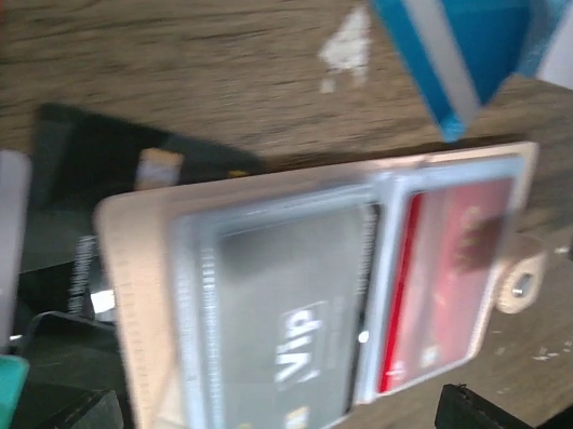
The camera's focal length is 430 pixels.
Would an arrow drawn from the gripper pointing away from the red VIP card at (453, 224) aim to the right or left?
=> Left.
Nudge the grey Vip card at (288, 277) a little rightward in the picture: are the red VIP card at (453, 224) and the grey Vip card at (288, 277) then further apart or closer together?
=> Closer together.
